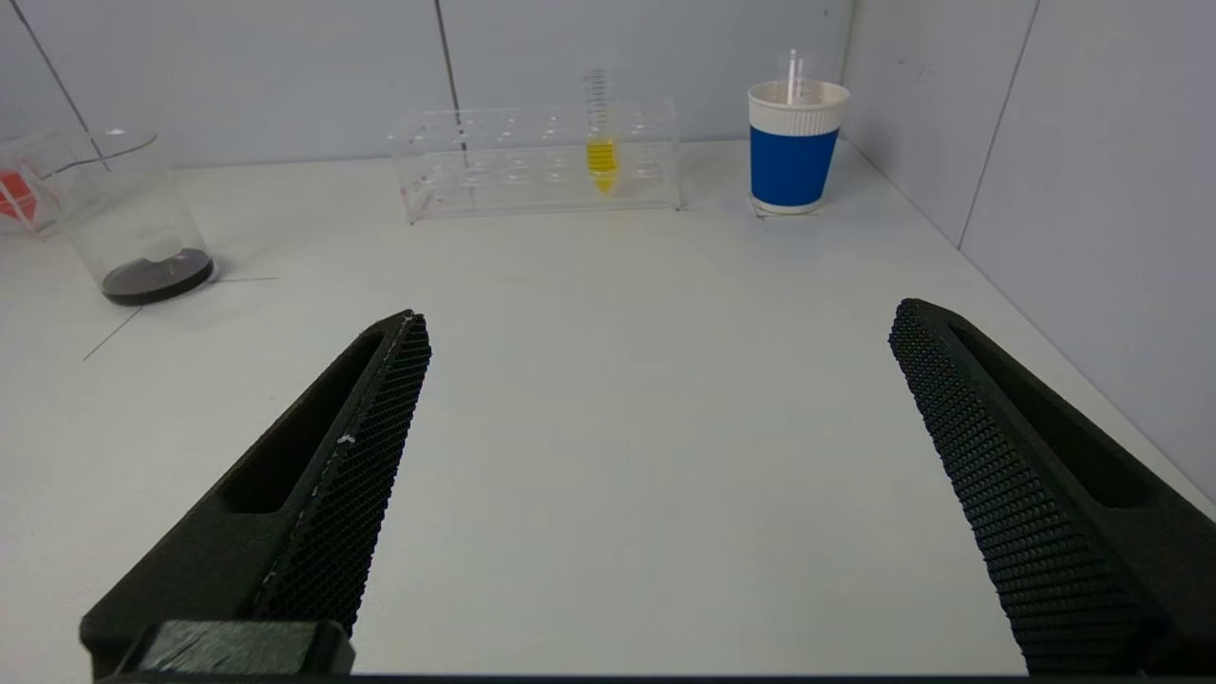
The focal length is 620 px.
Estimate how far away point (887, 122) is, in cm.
55.9
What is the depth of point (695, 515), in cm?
27.2
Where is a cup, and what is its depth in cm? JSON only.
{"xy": [795, 112], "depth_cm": 45.3}
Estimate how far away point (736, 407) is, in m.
0.329
